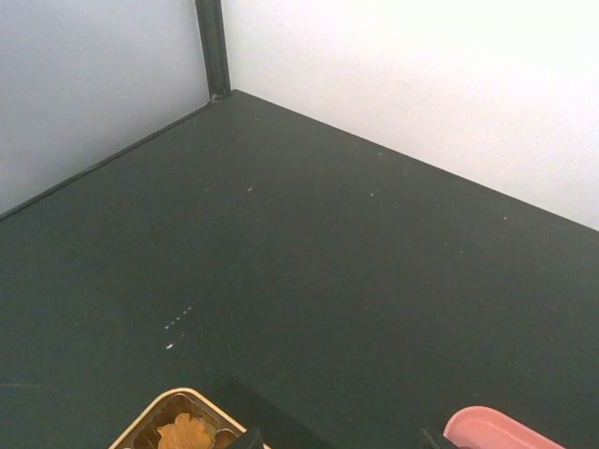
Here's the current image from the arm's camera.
Query: What distance separates pixel (484, 404) from the camera? No need to be exact. Reply in plain English.
Result: 13 inches.
Query: I'm trying to tell which is farther from the camera, pixel (245, 314) or pixel (261, 161). Reply in plain English.
Result: Pixel (261, 161) is the farther one.
Query: Which object, pixel (299, 18) or pixel (465, 201), has more distance to the camera? Reply in plain English.
Result: Pixel (299, 18) is further.
Query: Distance from camera to pixel (22, 154): does it exceed 14 inches?
Result: Yes
Query: Pixel (29, 228) — depth? No need to be exact. Reply in plain English.
Result: 19 inches or so.
Query: Estimate the real-world distance between pixel (465, 201) and pixel (299, 18). No need to be exact. Reply in plain English.
Result: approx 14 inches
Query: Estimate how far pixel (245, 314) lies from pixel (22, 154) in the physical scene. No need to be exact. Reply in plain English.
Result: About 15 inches apart.
